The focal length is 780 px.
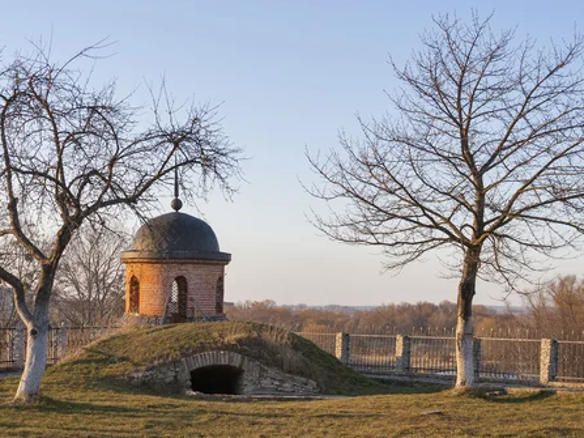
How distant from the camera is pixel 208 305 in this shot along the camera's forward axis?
23.9 meters

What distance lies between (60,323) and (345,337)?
21989 millimetres

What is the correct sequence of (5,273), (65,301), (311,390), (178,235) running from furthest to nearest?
(65,301) > (178,235) > (311,390) > (5,273)

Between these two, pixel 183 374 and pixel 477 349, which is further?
pixel 477 349

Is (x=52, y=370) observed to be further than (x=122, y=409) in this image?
Yes

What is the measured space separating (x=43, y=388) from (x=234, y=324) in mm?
6005

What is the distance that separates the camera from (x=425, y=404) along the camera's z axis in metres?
14.5

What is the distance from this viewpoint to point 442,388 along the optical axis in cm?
2097

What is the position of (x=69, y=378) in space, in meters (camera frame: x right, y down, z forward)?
(-4.96, 3.56, 17.07)

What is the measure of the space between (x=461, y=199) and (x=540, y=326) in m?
35.0

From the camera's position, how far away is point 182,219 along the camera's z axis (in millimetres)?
24028

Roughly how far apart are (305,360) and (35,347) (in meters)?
8.22

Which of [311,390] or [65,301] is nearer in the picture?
[311,390]

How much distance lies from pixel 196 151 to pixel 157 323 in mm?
9965

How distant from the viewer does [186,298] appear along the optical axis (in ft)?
78.2

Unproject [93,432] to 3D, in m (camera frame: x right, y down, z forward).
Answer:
(-2.96, 3.18, 11.43)

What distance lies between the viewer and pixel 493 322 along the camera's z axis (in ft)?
178

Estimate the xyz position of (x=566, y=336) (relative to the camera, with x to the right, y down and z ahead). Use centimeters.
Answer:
(1542, 663, 4449)

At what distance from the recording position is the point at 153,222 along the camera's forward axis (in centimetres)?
2383

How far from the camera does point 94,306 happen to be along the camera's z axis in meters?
43.8

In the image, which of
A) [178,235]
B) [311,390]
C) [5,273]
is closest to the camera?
[5,273]

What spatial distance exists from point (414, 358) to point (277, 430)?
42.2 ft

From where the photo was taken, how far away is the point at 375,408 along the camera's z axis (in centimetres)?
1431
